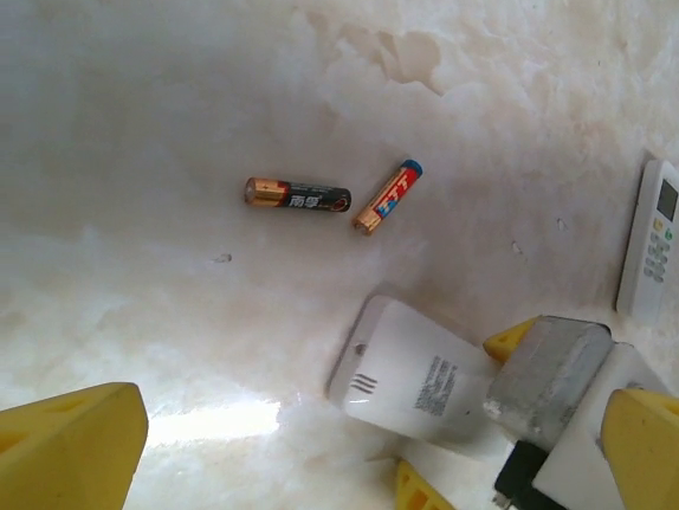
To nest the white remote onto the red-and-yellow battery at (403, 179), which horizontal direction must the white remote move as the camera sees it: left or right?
left
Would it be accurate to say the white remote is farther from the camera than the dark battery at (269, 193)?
yes
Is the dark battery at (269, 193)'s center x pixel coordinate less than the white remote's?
yes
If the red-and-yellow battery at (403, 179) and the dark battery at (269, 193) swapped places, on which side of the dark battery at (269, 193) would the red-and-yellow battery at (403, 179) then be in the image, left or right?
left
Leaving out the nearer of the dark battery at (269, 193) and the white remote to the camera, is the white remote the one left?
yes
